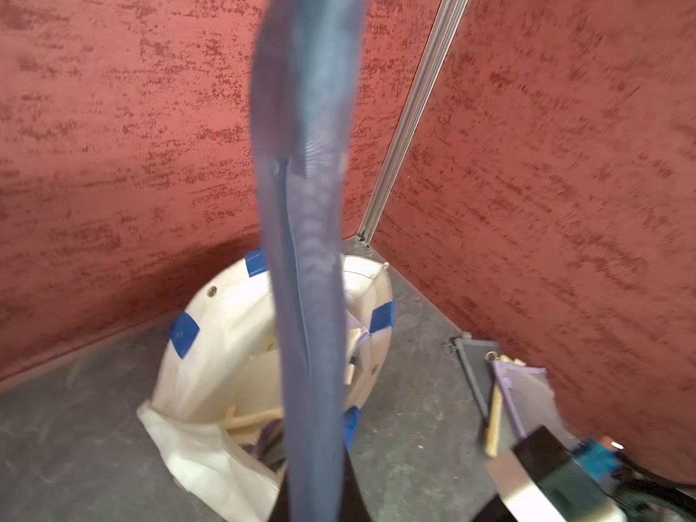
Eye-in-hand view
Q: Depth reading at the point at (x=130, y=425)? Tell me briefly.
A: 40.2 cm or so.
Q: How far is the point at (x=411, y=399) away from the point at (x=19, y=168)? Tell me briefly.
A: I'd say 64.9 cm.
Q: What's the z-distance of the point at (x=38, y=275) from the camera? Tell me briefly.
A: Approximately 34.5 cm.
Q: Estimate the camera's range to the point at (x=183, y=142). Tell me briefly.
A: Close to 37.5 cm.
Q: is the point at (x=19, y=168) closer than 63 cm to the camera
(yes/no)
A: yes
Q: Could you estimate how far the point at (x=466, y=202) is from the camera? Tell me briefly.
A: Roughly 68.9 cm.
